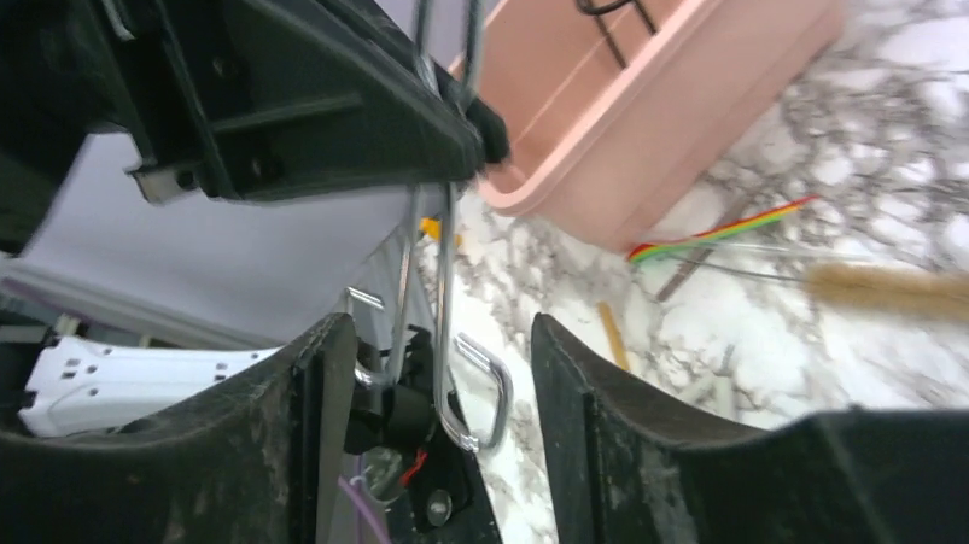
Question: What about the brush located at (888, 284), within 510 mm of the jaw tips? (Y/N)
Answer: Y.

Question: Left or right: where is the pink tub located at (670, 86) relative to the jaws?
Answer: Right.

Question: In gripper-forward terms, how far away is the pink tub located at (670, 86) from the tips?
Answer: ~212 mm.

